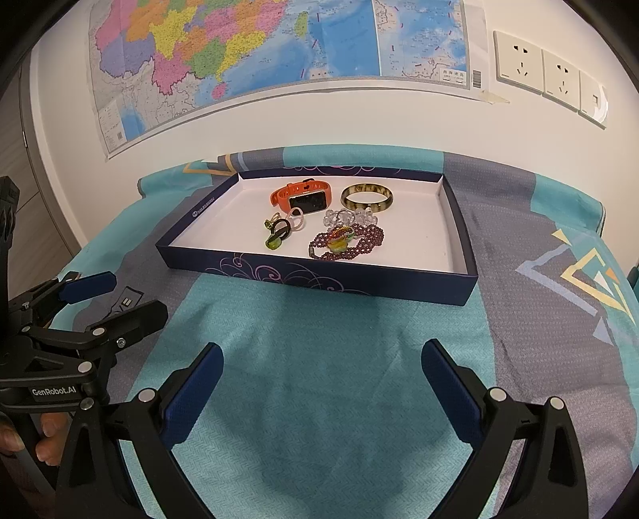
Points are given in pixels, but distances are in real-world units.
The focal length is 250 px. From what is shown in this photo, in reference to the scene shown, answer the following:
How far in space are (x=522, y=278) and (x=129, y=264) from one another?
448mm

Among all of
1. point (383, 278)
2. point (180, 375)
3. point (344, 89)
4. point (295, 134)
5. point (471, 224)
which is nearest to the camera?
point (180, 375)

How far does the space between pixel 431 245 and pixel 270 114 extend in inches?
13.08

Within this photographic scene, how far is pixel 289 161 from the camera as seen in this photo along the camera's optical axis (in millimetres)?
369

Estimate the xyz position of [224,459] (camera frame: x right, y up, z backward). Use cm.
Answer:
(-5.5, -10.4, -10.2)

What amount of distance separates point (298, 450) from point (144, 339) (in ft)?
0.525

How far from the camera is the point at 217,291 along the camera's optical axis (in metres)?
0.203

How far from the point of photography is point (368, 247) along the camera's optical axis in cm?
21.3

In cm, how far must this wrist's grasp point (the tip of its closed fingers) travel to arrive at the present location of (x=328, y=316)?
4.3

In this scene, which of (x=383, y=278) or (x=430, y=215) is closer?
(x=383, y=278)

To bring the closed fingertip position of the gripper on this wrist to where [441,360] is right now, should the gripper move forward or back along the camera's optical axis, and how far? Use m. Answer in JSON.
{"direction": "back", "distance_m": 0.043}

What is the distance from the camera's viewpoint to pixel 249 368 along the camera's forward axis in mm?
147

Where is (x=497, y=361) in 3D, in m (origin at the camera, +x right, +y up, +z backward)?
(0.115, -0.056, -0.123)

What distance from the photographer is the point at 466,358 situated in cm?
13.1

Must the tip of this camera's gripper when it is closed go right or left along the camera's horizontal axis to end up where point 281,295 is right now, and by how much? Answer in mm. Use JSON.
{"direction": "left", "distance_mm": 32}

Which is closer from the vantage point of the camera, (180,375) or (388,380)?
(180,375)

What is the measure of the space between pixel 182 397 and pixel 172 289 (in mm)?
181

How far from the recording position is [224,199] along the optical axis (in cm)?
31.8

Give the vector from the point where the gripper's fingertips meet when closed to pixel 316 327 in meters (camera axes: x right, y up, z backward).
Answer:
(-0.004, 0.001, -0.036)

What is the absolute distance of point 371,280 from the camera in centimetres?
16.7

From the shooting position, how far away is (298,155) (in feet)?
1.184

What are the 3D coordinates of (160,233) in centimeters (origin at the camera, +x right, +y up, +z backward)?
(-23.4, 6.2, -29.8)

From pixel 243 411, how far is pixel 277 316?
7.3 cm

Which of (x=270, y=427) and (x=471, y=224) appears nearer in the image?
(x=270, y=427)

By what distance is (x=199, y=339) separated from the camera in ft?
0.547

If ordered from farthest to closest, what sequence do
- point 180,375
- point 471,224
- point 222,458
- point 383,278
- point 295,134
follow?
point 295,134
point 471,224
point 383,278
point 222,458
point 180,375
